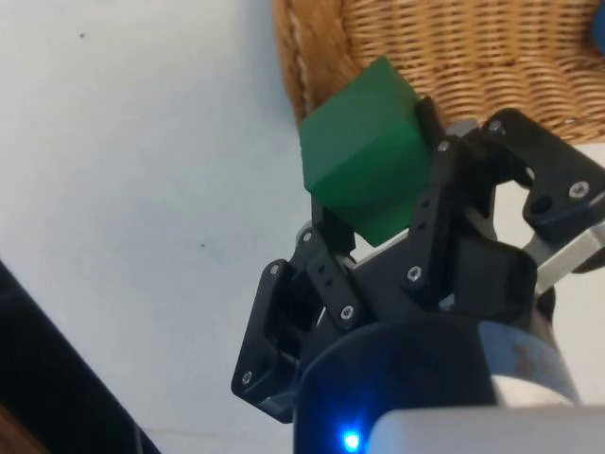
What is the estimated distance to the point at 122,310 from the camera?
1.764ft

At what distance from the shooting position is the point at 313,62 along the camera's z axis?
1.019 ft

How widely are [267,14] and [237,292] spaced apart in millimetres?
251

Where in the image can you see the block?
(367, 149)

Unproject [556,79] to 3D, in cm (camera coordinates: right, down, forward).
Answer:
(14.9, -9.3, 34.3)

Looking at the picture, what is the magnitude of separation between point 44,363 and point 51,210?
0.275 m

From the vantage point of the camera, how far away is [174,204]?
17.68 inches

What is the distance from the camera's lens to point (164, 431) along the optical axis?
682 millimetres

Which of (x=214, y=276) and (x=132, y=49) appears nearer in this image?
(x=132, y=49)

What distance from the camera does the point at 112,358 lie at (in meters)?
0.589

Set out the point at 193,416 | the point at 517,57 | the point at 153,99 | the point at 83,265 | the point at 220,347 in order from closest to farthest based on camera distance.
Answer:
the point at 517,57 → the point at 153,99 → the point at 83,265 → the point at 220,347 → the point at 193,416

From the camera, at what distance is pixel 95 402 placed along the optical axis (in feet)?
2.339

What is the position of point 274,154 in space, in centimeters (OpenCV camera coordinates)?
(-2.2, -6.0, 41.5)

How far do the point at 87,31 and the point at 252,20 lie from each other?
4.08 inches

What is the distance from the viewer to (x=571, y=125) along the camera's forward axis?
0.327 meters

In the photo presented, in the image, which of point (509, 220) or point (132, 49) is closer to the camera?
point (132, 49)

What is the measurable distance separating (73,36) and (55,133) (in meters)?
0.078

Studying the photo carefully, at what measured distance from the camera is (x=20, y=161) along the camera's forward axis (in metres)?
0.427
